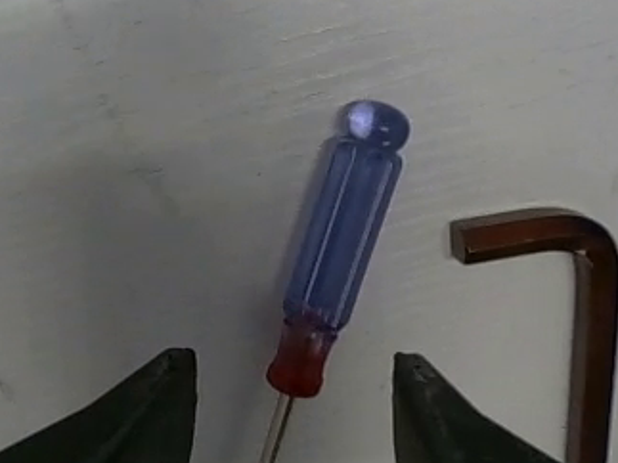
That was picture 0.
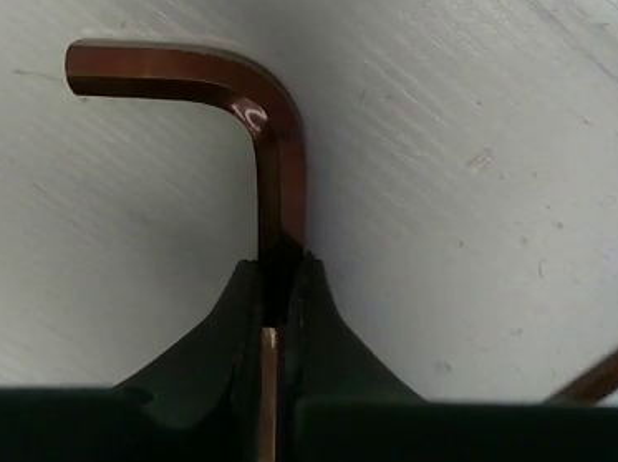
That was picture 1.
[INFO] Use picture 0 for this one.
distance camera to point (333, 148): 18.2 centimeters
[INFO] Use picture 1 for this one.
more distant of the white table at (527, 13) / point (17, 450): The white table at (527, 13)
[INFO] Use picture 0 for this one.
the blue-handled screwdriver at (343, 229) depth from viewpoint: 18.2 centimeters
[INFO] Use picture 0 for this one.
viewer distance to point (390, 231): 19.3 centimeters
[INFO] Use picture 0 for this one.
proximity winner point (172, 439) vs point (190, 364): Point (172, 439)
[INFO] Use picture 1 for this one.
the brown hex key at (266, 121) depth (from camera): 12.8 centimeters
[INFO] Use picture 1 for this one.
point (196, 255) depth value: 14.6 centimeters
